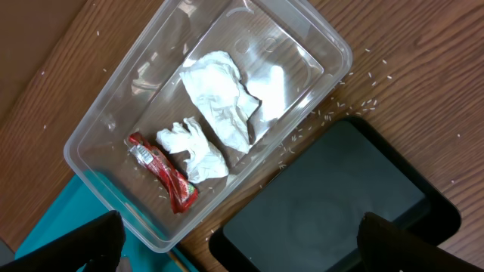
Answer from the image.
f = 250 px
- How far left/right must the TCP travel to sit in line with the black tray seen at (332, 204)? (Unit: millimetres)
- Right 126 mm
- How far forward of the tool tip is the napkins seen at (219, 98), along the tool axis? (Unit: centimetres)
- 24.7 cm
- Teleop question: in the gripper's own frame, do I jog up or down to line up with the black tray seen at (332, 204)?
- Down
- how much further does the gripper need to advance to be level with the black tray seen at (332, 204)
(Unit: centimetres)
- 19.6 cm
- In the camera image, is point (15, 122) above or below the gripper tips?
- Above
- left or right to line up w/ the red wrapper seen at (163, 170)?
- Left
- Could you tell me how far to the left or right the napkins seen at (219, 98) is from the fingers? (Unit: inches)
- Left 1.1 in
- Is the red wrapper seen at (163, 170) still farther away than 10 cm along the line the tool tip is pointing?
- Yes
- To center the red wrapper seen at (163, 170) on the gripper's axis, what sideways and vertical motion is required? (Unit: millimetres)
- Left 115 mm and down 129 mm
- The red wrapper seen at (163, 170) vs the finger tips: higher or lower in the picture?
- Higher
